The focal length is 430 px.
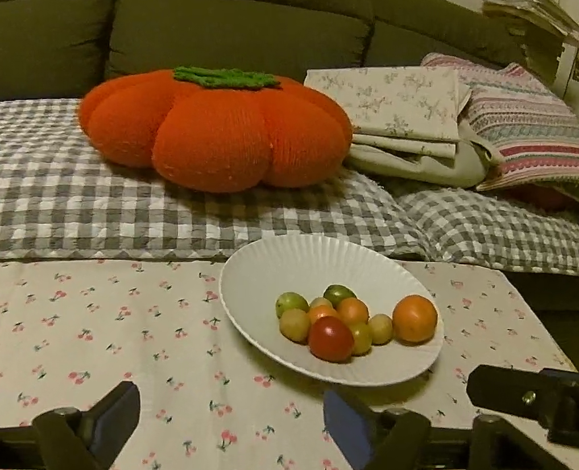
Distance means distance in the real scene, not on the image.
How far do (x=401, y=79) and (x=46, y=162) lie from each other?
24.43 inches

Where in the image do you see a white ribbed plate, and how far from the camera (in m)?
[265, 273], 0.419 m

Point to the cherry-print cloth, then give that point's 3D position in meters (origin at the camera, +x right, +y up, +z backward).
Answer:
(38,353), at (-0.207, -0.095, -0.297)

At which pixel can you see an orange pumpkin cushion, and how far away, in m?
(215,130), 0.431 m

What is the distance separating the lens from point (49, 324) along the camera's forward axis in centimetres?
32.8

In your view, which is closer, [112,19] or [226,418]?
[226,418]

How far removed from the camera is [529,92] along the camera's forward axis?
745 mm

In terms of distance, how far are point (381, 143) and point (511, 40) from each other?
0.795 metres

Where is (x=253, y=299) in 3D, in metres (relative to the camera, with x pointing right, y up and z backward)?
(-0.032, -0.059, -0.381)

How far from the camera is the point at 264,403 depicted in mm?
307

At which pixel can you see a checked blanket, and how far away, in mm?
(38, 204), 404 mm

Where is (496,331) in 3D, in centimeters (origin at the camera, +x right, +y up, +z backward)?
(24.4, -10.2, -44.3)

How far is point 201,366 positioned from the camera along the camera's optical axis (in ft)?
1.071

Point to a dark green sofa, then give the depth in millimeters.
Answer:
(124, 11), 813 millimeters

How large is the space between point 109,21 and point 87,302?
74.8cm

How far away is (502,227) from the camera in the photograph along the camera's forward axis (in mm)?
611

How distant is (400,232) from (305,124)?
0.584 ft

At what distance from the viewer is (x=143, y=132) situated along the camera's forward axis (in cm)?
42.6

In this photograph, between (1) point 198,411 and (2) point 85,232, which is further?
(2) point 85,232

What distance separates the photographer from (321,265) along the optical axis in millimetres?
452

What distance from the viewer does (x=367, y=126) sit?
68.0cm
